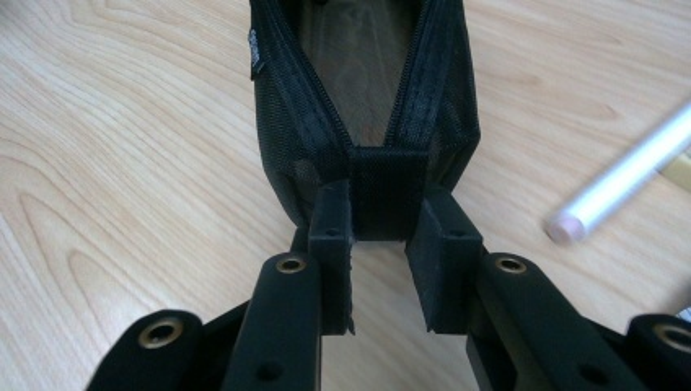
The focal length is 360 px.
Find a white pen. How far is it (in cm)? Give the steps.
Pixel: (574, 222)
Edges: (615, 165), (636, 189)
Span in the image = √((636 - 615)² + (189 - 165)²) = 32 px
Actual span ≈ 1.3 cm
Distance from the camera = focal length · actual span / span in the image = 360 · 1.3 / 32 = 14.6 cm
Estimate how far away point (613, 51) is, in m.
0.211
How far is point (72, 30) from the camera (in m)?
0.250
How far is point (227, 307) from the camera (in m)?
0.139
